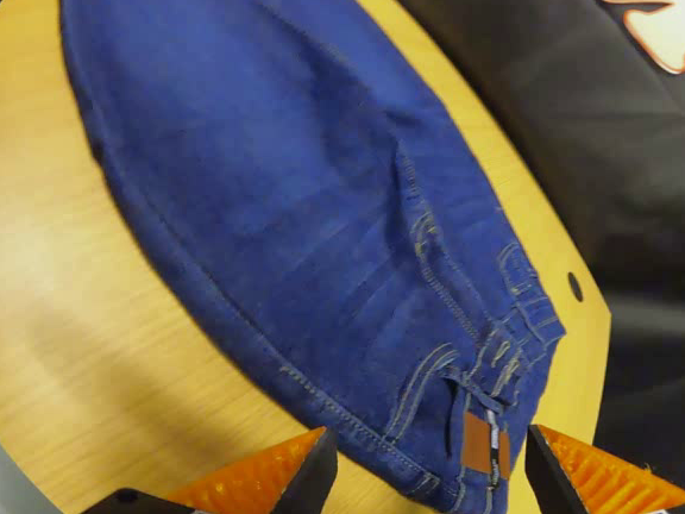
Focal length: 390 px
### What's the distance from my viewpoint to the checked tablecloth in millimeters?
I can't tell, because I don't see any checked tablecloth.

### Point to the waist, then give the depth in millimeters.
<494, 356>, 260 millimetres

### At which pixel can you see the jeans, and how far away, in millimeters?
<268, 167>, 214 millimetres

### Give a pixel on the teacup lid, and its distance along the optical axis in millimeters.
The camera can't see the teacup lid from here.

